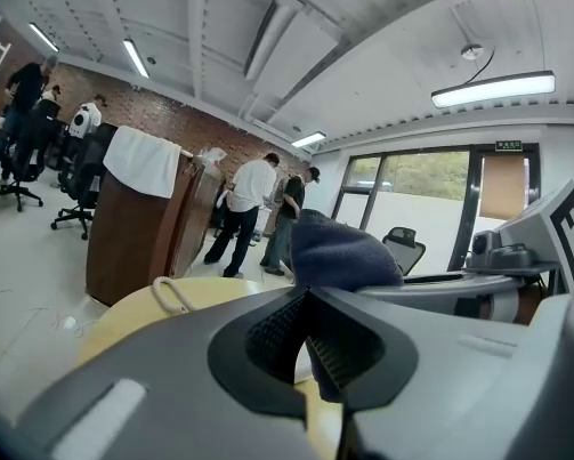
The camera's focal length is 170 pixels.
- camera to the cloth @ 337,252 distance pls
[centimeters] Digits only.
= 11.9
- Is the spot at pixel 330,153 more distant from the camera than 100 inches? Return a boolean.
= True
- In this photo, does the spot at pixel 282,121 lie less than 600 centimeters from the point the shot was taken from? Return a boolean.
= True
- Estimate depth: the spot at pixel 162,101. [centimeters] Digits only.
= 279.2
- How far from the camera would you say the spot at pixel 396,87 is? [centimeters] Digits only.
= 144.5
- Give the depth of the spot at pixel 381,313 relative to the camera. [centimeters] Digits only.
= 7.2
